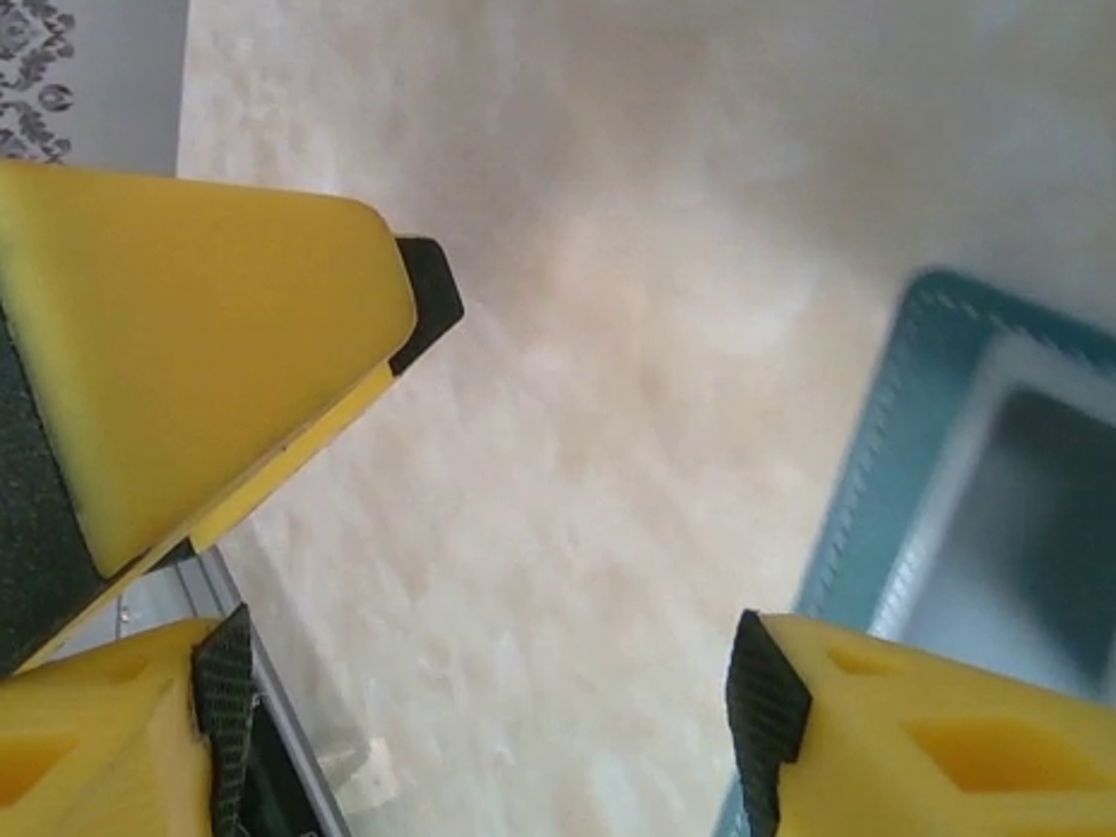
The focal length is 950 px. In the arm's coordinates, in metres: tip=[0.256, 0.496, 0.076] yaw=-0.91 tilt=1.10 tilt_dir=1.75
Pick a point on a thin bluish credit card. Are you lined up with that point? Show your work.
Thin bluish credit card: at (1028, 443)
Where the gripper would land if it went straight down: (847, 576)
Gap right in the picture ≈ 0.023 m
Gap up in the picture ≈ 0.020 m
Picture right, in the arm's axes = (cos(yaw), sin(yaw)) = (cos(-0.91), sin(-0.91)) = (0.614, -0.790)
Picture up, in the arm's axes = (-sin(yaw), cos(yaw)) = (0.790, 0.614)
Move = gap right × picture right + gap up × picture up = 0.023 × (0.614, -0.790) + 0.020 × (0.790, 0.614) = (0.030, -0.006) m
New position = tip + move = (0.256, 0.496) + (0.030, -0.006) = (0.286, 0.490) m
Distance to move = √(0.030² + (-0.006)²) = 0.031 m
Lined up (within 0.02 m)? 0.031 ≥ 0.02, so no
